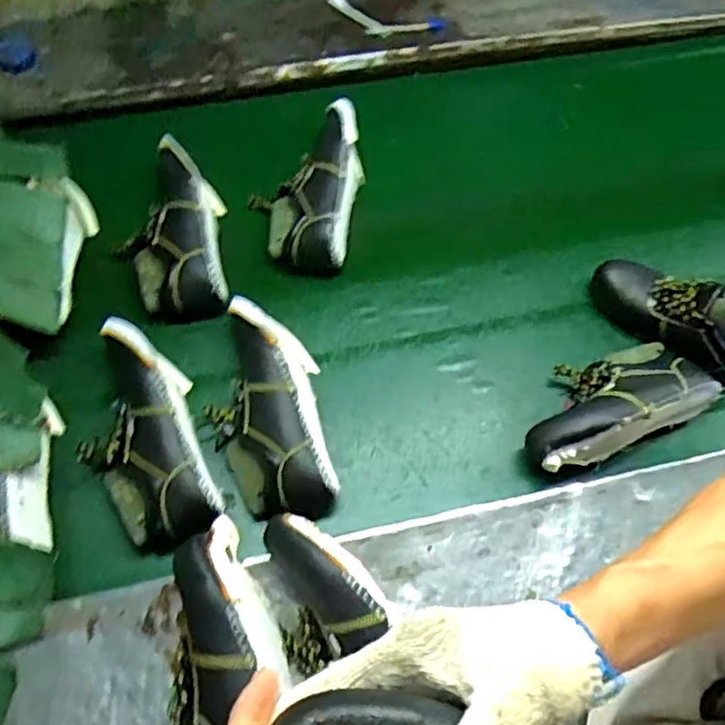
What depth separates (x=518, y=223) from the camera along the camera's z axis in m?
1.084

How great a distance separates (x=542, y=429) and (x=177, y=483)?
437mm

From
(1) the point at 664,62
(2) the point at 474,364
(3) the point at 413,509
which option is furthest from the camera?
(1) the point at 664,62

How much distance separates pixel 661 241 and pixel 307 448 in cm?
63.4

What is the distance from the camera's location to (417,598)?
0.712 metres

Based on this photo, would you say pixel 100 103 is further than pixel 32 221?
Yes

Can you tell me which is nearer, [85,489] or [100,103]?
[85,489]

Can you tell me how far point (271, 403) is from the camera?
79.9cm

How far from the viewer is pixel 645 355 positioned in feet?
2.937

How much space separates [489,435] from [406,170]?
1.523ft

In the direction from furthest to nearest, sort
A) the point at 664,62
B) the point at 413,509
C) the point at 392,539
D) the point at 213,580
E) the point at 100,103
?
the point at 664,62, the point at 100,103, the point at 413,509, the point at 392,539, the point at 213,580

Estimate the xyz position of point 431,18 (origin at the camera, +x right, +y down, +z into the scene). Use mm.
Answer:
(123, -609, 1152)

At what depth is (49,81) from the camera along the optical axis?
107.1 cm

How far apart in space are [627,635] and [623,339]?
65.3 centimetres

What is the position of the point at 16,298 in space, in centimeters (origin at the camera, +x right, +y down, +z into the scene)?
(-43.3, -8.0, 81.4)

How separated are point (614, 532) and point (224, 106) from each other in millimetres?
911

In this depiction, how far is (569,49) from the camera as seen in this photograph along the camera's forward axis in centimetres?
116.7

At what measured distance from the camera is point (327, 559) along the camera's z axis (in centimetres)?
63.5

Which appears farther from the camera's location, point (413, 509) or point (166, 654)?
point (413, 509)

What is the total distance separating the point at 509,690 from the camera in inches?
11.32

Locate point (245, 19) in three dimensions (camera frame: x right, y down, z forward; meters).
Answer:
(-0.208, -0.609, 1.156)

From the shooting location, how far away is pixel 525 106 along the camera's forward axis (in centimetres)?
122.9

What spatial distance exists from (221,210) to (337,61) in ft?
1.065
